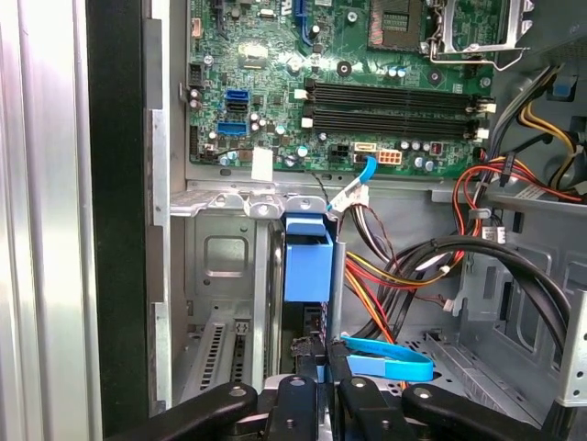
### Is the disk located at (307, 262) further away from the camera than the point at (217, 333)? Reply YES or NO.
NO

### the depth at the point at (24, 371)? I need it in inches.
12.5 in

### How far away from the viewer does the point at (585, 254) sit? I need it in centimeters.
20.7 cm

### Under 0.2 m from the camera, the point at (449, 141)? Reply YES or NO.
NO

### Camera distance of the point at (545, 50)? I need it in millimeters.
256 mm

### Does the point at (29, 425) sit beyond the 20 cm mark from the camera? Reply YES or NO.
YES

